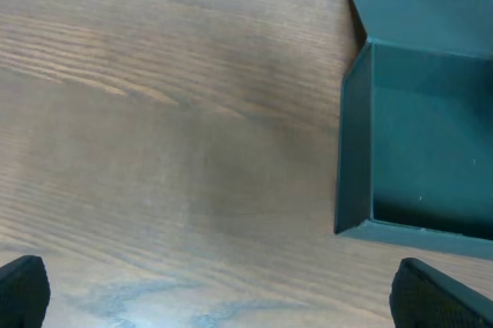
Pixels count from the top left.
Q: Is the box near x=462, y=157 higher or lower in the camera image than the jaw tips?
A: The box near x=462, y=157 is higher in the camera image.
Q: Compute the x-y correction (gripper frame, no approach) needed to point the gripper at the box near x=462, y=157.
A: It's 0.271 m to the right and 0.121 m down.
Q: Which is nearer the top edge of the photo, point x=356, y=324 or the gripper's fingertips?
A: The gripper's fingertips are closer to the top edge than point x=356, y=324.
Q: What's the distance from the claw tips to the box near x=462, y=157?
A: 0.418 m in a straight line.
